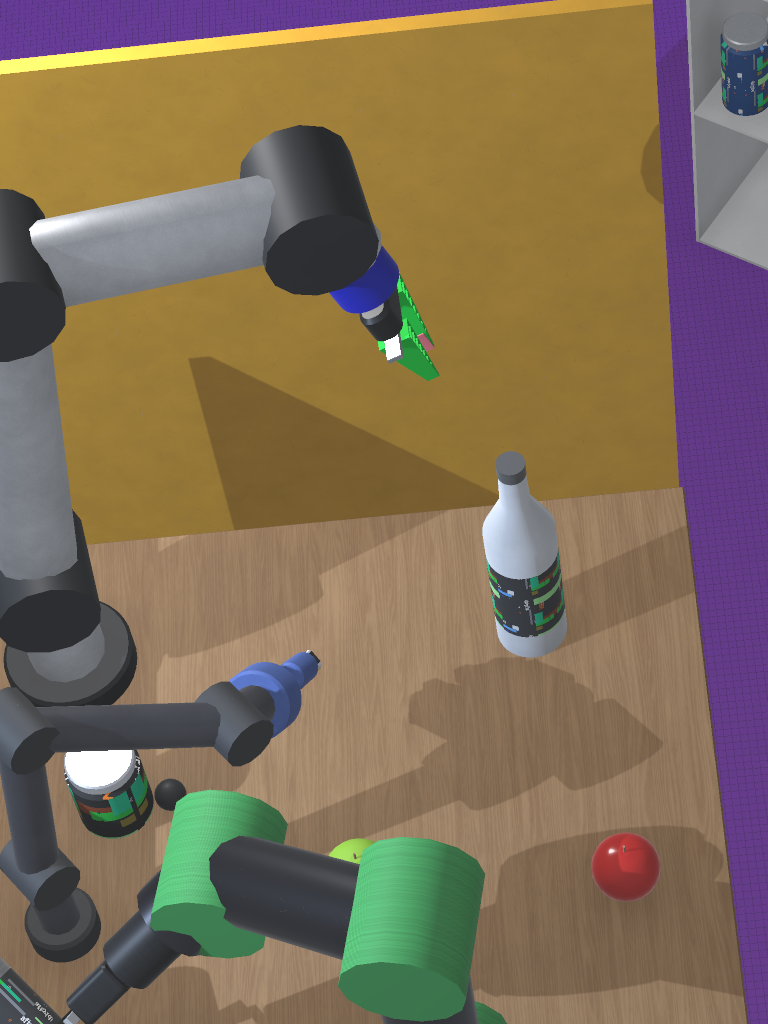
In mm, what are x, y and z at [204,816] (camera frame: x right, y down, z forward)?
(-166, 281, 2705)

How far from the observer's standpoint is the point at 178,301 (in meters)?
3.432

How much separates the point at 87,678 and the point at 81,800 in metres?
0.183

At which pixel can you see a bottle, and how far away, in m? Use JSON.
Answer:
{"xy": [523, 565], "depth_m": 3.011}

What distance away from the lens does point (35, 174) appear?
324.7 centimetres

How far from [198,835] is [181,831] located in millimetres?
23

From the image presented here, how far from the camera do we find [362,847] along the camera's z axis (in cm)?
296.5

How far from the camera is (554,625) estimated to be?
122.84 inches

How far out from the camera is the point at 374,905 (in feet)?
8.053

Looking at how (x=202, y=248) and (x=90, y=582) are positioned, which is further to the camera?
(x=90, y=582)

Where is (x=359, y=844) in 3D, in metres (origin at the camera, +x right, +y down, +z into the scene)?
(-0.025, 0.337, 2.969)

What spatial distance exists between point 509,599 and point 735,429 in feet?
4.118

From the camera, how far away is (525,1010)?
2911 mm

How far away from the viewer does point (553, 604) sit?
309.1 centimetres

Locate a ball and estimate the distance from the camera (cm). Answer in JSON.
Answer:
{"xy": [169, 793], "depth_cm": 306.7}

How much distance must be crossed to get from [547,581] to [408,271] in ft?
1.700

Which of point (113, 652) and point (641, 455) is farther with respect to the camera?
point (641, 455)

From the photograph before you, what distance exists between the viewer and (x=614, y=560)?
3.213m

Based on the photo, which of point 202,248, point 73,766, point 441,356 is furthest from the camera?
point 441,356
